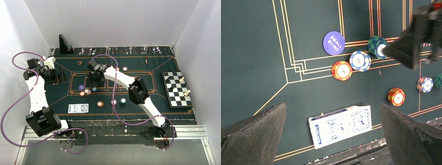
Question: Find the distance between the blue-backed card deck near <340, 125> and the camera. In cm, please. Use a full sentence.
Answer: The blue-backed card deck near <340, 125> lies at roughly 35.4 centimetres from the camera.

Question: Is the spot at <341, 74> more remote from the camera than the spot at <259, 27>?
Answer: yes

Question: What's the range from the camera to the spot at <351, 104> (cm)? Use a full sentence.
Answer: From the lens, the spot at <351, 104> is about 37.5 centimetres away.

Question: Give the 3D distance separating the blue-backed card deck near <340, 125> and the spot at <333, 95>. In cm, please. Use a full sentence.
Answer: The Euclidean distance from the blue-backed card deck near <340, 125> to the spot at <333, 95> measures 6.9 centimetres.

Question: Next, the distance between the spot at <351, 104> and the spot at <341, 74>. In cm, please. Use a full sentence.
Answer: In the real scene, the spot at <351, 104> and the spot at <341, 74> are separated by 8.1 centimetres, point to point.

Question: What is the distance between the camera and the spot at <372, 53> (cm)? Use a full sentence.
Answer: The camera sees the spot at <372, 53> at a depth of 37.0 centimetres.

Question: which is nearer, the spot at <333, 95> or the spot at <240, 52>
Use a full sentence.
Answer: In the depth comparison of the spot at <333, 95> and the spot at <240, 52>, the closer one is the spot at <240, 52>.

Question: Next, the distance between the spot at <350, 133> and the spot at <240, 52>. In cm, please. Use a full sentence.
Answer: The distance of the spot at <350, 133> from the spot at <240, 52> is about 27.4 centimetres.

